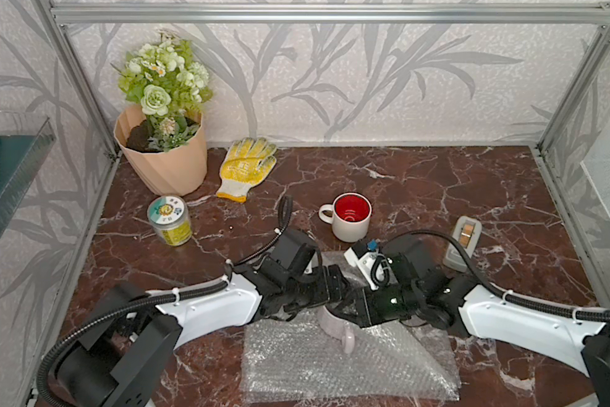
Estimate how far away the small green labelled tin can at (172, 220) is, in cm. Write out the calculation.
Physical size ≈ 12.1 cm
Edges: (159, 196), (184, 245)
Size in pixels = sqrt((184 - 159)^2 + (245 - 196)^2) = 55 px
Focal length ≈ 450 px
Depth = focal length * physical size / size in pixels = 450 * 12.1 / 55 = 99.0 cm
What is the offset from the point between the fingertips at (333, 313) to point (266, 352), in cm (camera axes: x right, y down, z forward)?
-12.5, 8.2, 2.8
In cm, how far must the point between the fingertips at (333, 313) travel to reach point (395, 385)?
17.1
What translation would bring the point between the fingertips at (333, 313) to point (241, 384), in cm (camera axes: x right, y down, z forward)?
-16.8, 12.9, -0.1
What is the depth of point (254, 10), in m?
0.973
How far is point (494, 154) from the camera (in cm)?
121.3
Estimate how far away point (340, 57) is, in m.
1.067
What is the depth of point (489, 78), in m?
1.118
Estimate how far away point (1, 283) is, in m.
0.844
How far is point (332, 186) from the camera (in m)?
1.143
